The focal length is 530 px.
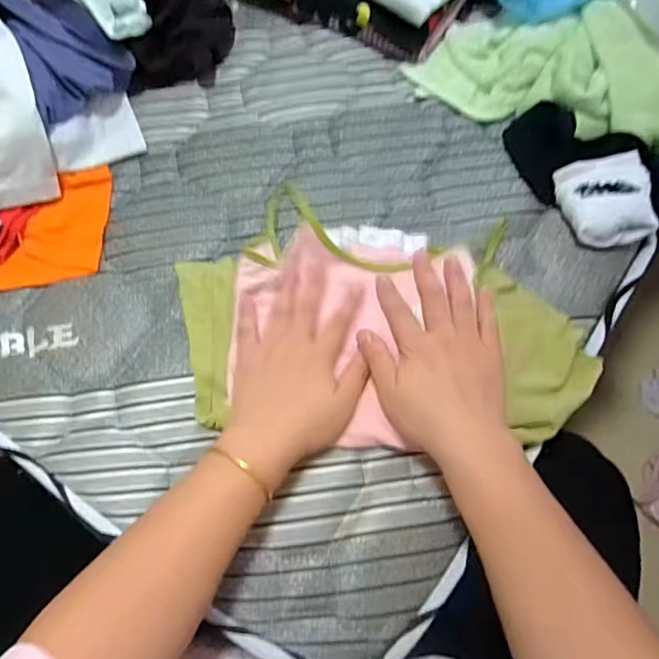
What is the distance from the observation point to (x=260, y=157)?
23.34 inches

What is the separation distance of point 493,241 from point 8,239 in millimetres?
488

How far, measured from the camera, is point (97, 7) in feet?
1.936

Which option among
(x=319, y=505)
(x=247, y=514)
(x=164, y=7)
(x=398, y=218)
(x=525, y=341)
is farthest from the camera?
(x=164, y=7)

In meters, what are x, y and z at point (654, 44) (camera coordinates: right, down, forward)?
(0.322, -0.283, 0.590)

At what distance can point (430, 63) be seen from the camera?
0.662 metres

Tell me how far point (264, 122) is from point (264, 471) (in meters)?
0.408

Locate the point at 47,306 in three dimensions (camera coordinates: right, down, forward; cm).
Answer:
(-28.1, -2.3, 50.6)

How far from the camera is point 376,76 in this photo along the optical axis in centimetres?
65.9

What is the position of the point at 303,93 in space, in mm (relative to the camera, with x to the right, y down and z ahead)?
(-33, -273, 641)

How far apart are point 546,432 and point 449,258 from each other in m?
0.174

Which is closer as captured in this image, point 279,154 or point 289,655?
point 289,655

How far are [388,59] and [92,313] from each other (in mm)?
460

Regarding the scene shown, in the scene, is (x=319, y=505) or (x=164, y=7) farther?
(x=164, y=7)

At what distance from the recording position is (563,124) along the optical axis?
59.3 cm

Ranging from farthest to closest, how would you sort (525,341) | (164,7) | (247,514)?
(164,7), (525,341), (247,514)

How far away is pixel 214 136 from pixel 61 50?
0.580ft

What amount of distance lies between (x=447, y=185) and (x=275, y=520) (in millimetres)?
385

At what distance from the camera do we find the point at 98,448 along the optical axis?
0.460 meters

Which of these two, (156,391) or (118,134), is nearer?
(156,391)

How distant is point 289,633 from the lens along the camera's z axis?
0.404m

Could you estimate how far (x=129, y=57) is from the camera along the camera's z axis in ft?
2.001

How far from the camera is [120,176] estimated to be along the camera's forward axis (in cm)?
57.4
